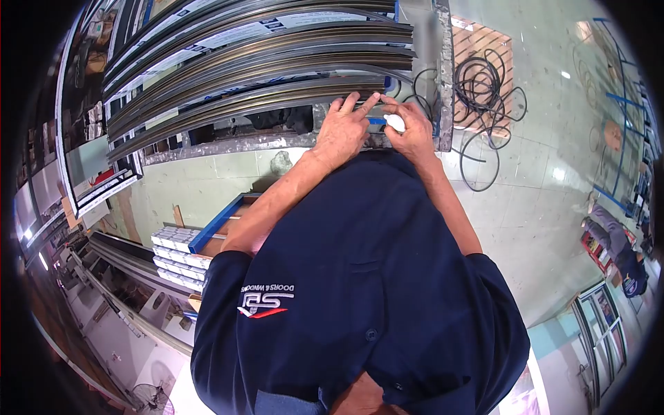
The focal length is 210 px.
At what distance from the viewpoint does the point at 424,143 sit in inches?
14.48

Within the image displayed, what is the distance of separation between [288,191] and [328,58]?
0.934ft

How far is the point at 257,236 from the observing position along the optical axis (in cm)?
33.6

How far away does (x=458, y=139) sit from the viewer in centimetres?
122.7

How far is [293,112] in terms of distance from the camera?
56.1 cm

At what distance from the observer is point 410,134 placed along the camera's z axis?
0.36 m

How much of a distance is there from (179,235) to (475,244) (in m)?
2.26

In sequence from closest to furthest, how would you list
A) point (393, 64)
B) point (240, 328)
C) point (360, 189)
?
point (240, 328) → point (360, 189) → point (393, 64)

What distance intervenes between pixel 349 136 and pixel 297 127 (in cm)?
21.2

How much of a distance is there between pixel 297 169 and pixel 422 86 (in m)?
1.17

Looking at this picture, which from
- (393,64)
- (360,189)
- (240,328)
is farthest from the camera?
(393,64)

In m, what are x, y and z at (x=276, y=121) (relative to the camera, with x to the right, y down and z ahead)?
(-0.203, -0.266, 0.596)

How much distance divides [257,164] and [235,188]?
0.32 metres

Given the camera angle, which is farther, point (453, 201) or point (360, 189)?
point (453, 201)

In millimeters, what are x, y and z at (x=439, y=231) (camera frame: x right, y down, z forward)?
(119, 30, 241)

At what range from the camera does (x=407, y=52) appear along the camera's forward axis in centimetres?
33.7

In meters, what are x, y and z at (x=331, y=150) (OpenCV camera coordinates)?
(-0.019, -0.097, 0.356)

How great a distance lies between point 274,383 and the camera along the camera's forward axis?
128 millimetres

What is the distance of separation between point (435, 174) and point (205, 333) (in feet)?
1.47

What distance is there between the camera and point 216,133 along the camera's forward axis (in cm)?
64.7

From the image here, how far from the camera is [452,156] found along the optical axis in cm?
128.2
